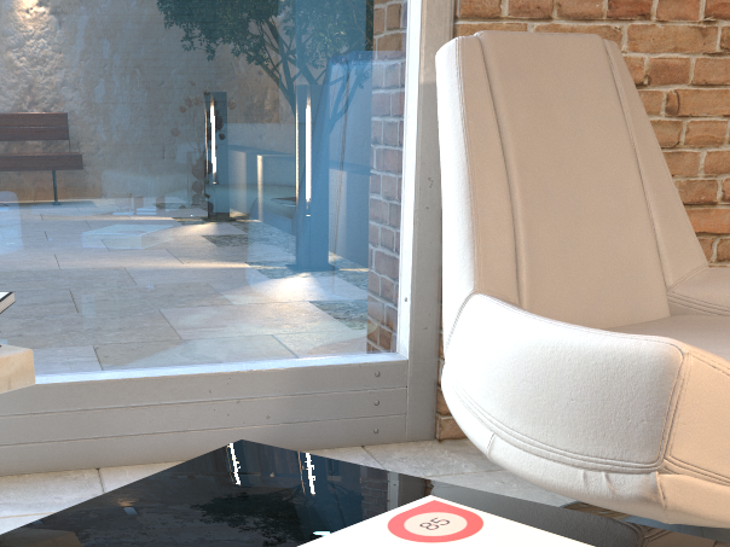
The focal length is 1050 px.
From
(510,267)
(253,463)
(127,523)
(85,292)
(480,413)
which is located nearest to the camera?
(127,523)

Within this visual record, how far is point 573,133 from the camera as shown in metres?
2.37

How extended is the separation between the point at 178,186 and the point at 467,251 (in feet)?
2.66

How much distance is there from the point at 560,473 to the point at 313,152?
127 cm

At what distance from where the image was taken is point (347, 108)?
2.71 metres

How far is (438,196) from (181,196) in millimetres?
636

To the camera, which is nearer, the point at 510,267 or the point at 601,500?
the point at 601,500

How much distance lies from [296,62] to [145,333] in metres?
0.74

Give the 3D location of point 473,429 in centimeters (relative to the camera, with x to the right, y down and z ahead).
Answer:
(20, 28, 194)

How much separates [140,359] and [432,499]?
151 centimetres

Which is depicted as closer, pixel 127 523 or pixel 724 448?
pixel 127 523

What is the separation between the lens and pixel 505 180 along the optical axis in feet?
7.32

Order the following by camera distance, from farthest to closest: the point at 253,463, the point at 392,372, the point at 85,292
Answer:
1. the point at 392,372
2. the point at 85,292
3. the point at 253,463

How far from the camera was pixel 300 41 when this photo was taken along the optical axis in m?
2.66

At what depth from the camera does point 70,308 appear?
8.41ft

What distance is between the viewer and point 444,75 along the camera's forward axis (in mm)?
2308

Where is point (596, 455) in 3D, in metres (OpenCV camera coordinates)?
(0.35, 0.28, 1.61)

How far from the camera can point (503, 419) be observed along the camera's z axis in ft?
6.01

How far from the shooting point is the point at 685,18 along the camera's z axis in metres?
2.85

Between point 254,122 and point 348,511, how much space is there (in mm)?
1457

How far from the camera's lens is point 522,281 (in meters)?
2.20

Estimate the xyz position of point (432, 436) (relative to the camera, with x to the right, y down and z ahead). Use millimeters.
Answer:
(184, 435, 2848)

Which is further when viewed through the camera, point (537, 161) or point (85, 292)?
point (85, 292)
